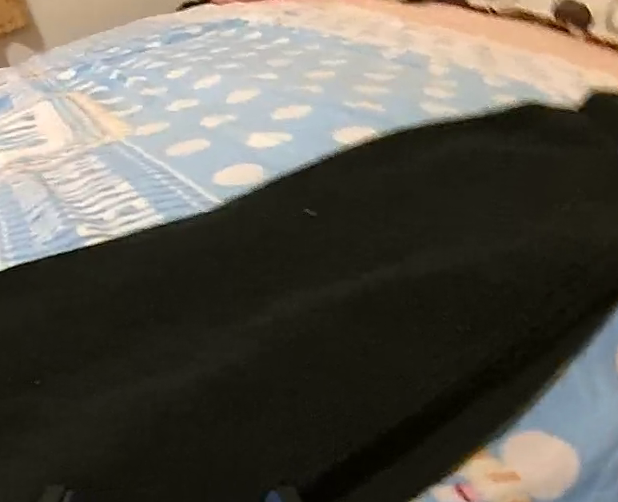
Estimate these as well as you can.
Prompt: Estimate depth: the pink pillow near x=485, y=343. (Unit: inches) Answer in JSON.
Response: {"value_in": null}

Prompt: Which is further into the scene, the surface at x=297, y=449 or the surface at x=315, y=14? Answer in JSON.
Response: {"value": "surface at x=315, y=14"}

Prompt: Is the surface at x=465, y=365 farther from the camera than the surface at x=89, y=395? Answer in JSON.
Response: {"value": true}

